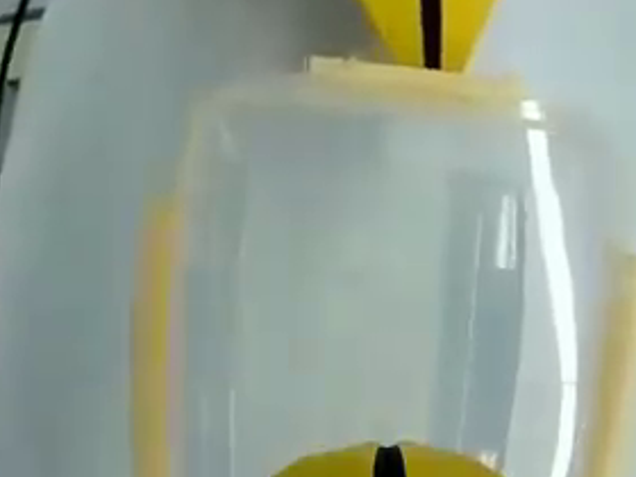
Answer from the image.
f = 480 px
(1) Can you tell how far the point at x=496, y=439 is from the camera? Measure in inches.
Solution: 7.7 in
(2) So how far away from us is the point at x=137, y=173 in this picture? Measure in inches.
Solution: 8.6 in
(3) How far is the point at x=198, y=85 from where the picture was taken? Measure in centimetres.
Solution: 22.0 cm
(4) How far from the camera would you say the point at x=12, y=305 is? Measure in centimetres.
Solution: 21.8 cm
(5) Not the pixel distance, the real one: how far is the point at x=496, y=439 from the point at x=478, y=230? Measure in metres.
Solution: 0.097 m
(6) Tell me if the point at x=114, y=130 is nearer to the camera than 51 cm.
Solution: yes
